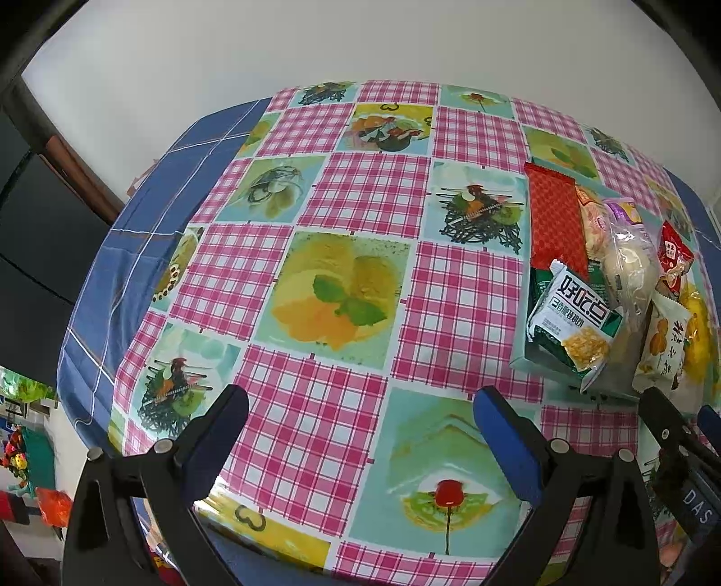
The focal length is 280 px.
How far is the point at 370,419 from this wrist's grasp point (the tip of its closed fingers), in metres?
0.07

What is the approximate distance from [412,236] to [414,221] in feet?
0.07

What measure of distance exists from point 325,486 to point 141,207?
543mm

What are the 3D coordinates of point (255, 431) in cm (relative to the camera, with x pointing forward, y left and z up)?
(19.0, 8.0, -9.5)

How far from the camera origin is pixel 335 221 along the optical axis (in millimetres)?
266

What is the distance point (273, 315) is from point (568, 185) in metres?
0.31

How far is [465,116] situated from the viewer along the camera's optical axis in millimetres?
300

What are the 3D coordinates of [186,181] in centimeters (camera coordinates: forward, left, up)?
(36.8, 29.4, 21.7)

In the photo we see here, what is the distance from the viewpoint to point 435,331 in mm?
208

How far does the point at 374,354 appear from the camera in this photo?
0.680 feet

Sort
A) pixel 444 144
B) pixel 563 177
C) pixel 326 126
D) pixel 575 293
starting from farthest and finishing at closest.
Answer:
1. pixel 326 126
2. pixel 444 144
3. pixel 563 177
4. pixel 575 293

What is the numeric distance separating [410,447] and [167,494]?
160 mm

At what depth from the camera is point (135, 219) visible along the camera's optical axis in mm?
364

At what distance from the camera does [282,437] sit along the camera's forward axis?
0.19m

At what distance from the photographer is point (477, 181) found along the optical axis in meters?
0.26

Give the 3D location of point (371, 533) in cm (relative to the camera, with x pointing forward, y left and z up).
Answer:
(14.3, -0.8, -15.2)

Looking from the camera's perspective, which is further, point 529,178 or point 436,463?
point 529,178

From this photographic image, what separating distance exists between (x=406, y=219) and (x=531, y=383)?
0.606 feet

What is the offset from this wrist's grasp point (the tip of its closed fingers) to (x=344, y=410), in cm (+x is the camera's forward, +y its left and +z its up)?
(6.1, 1.1, -3.8)

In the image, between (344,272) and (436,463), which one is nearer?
(436,463)

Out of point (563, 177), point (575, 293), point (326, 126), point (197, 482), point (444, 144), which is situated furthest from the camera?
point (326, 126)

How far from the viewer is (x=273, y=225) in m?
0.28

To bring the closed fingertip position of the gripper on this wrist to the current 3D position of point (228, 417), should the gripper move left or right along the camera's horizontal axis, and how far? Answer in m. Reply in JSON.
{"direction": "left", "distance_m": 0.048}

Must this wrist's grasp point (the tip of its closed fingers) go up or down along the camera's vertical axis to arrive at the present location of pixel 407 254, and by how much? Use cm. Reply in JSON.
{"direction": "up", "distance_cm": 8.3}

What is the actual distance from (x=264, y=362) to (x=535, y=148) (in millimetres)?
406

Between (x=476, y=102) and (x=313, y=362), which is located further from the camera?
(x=476, y=102)

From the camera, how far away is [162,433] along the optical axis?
193 mm
